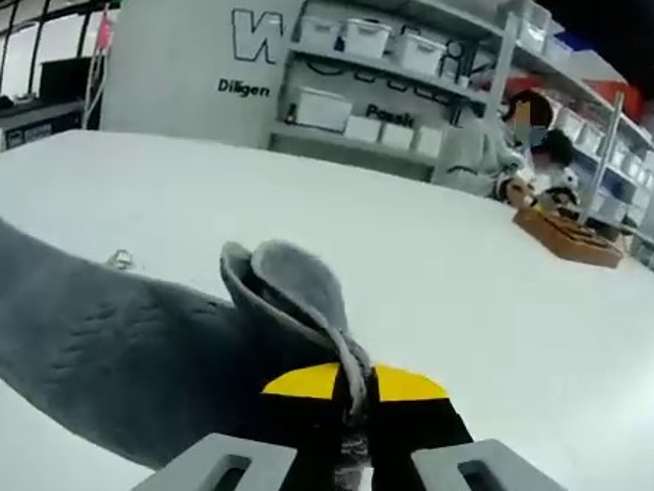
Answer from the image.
Query: How far would I have to move to get from point (479, 273) to the towel at (124, 350) in a straight line? Answer in a sentence.
Result: That's roughly 48 cm.
Query: Say the depth of the towel at (124, 350). Answer in a sentence.
Result: I'd estimate 19 cm.
Query: Camera-wise, point (546, 165) or point (146, 105), which is closer? Tell me briefly.
Result: Closer: point (546, 165)
Query: Report the depth value at point (434, 124). Tell me briefly.
Result: Approximately 247 cm.
